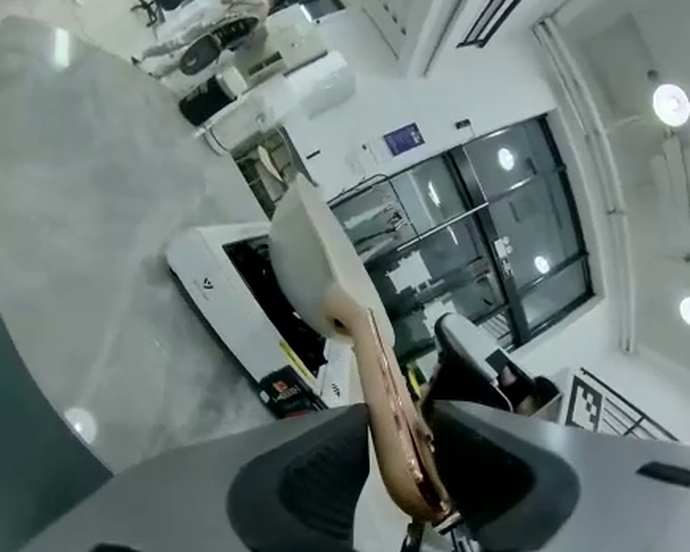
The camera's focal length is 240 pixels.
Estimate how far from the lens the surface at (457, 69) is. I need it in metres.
Roughly 2.22 m.

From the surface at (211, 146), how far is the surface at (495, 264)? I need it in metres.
About 3.39 m.

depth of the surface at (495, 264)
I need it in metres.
I'd estimate 2.91 m.

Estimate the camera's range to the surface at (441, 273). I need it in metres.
Maybe 3.02 m.

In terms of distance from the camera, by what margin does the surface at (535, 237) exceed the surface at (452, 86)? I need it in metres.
Looks like 0.55 m.

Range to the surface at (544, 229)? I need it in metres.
It's 2.79 m away.

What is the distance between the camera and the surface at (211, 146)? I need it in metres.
Around 0.51 m.

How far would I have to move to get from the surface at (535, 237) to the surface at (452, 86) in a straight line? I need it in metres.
Straight line: 2.42 m.

